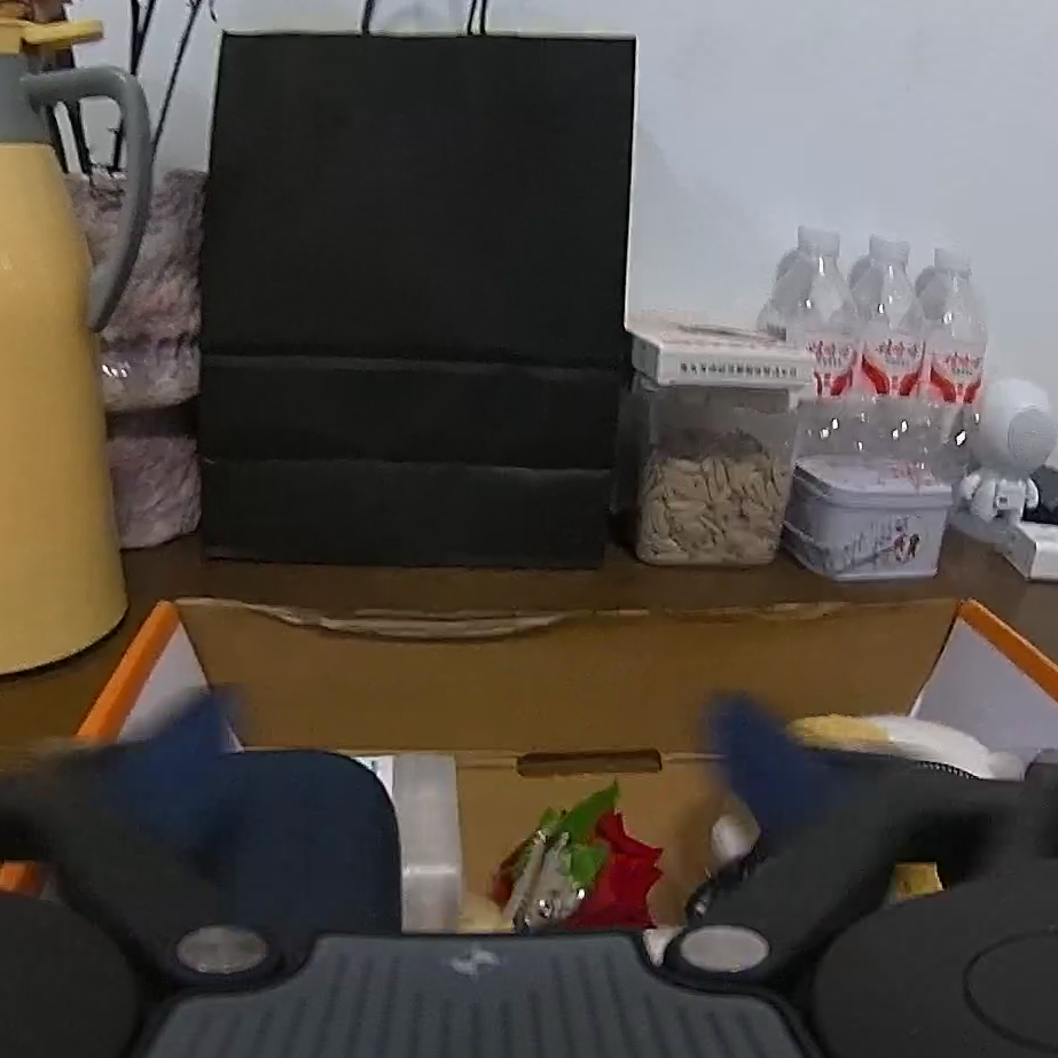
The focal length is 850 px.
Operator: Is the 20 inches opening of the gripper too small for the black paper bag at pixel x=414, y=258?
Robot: no
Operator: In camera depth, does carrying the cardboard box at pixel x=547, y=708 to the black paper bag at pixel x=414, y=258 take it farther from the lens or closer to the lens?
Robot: farther
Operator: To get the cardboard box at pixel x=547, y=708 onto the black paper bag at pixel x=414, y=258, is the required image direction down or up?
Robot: up
